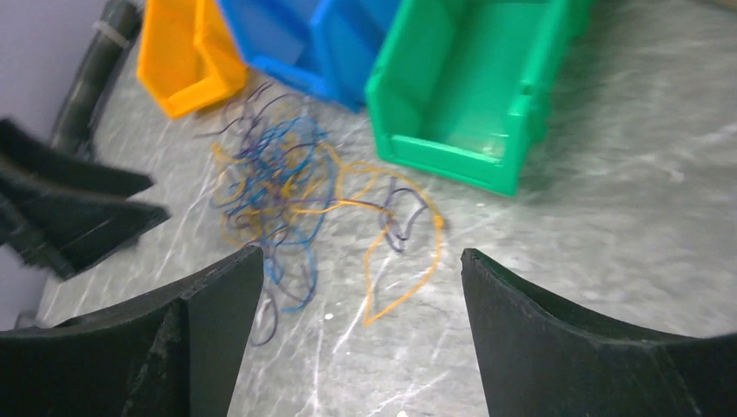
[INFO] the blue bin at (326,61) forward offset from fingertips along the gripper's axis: 20.3 centimeters
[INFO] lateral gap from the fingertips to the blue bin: 3.5 centimeters to the left
